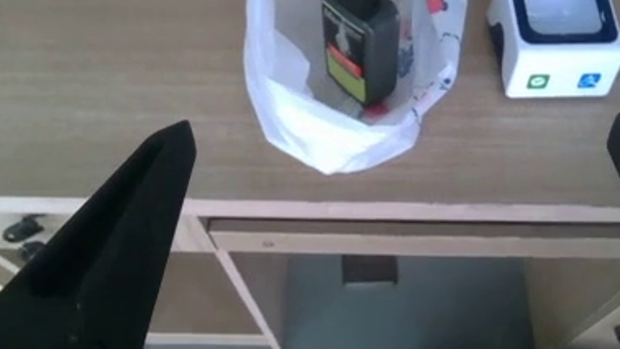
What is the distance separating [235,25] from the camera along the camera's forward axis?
53.9cm

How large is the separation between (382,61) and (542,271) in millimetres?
734

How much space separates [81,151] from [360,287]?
2.490 feet

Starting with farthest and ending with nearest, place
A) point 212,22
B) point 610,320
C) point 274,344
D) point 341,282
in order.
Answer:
point 341,282 > point 274,344 > point 610,320 > point 212,22

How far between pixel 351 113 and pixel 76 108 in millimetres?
246

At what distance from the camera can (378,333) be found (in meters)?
1.065

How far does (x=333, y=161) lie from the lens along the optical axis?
0.397m

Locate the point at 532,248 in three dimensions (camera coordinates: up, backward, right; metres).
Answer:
(-0.075, -0.528, 0.224)

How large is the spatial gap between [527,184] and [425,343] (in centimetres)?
69.9

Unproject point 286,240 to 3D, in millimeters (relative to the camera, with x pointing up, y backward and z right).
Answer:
(-65, -536, -22)

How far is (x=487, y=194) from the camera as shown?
1.398ft

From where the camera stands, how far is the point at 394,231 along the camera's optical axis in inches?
20.08

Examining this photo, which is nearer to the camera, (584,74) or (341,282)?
(584,74)

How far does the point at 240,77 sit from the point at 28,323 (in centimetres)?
43.8

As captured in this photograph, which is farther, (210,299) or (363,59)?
(210,299)

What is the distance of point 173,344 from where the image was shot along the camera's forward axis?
1.082 metres

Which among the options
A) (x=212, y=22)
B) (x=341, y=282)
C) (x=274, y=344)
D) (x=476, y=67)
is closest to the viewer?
(x=476, y=67)

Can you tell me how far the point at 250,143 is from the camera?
462 millimetres

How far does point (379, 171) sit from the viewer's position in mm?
442

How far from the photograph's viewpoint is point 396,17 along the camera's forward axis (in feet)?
1.318

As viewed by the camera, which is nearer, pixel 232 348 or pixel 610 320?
pixel 610 320

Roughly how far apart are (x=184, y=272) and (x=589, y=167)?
2.557ft

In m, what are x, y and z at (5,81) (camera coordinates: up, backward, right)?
(0.087, -0.515, -0.281)
